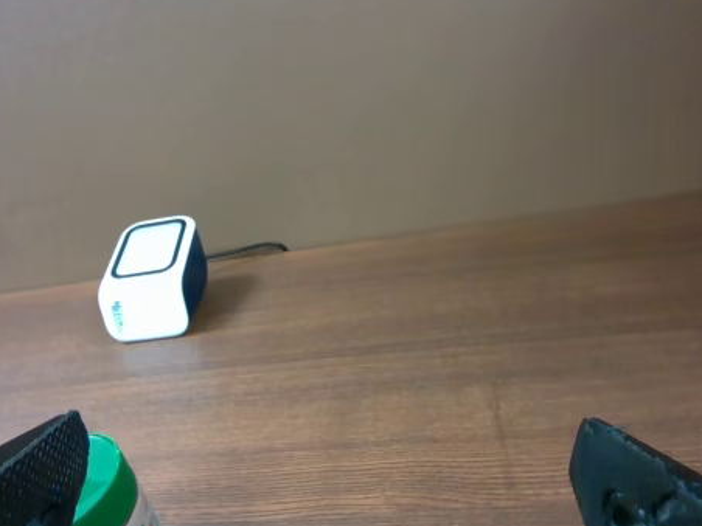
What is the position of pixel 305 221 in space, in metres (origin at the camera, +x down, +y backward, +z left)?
(-0.052, -0.621, 0.057)

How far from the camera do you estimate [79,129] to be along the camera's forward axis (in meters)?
0.571

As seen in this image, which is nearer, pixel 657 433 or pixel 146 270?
pixel 657 433

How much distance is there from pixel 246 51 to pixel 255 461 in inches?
16.18

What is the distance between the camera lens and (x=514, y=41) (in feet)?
1.718

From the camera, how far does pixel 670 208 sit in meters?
0.567

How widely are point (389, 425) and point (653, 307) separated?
239 millimetres

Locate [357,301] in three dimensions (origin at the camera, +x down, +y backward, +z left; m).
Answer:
(0.038, -0.500, -0.006)

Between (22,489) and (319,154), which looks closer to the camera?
(22,489)

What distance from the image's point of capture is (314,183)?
1.966 ft

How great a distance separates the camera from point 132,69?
1.767 feet

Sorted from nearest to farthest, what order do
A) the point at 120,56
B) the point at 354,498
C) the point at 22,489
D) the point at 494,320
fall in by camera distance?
the point at 22,489, the point at 354,498, the point at 494,320, the point at 120,56

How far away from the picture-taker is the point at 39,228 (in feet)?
2.071

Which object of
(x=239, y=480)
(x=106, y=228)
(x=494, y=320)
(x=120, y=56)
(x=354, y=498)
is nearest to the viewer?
(x=354, y=498)

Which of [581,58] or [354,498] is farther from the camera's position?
[581,58]

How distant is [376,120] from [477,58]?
0.123 m

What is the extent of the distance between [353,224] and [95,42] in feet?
1.151

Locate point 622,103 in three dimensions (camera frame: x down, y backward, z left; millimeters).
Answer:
(-173, -551, -292)

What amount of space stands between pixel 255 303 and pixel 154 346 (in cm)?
10.9

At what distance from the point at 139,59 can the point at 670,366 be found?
1.859 feet

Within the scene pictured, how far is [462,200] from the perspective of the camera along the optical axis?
60.6cm

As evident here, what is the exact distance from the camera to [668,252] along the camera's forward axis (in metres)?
0.485

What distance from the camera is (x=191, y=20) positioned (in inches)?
20.34
